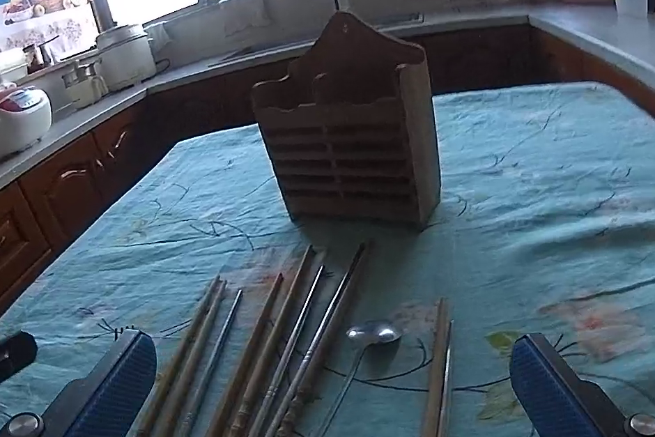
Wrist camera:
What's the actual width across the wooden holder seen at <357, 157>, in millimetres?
156 millimetres, roughly.
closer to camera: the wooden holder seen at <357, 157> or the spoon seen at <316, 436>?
The spoon sits closer.
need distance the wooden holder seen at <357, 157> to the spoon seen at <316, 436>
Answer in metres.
Around 0.223 metres, point to point.
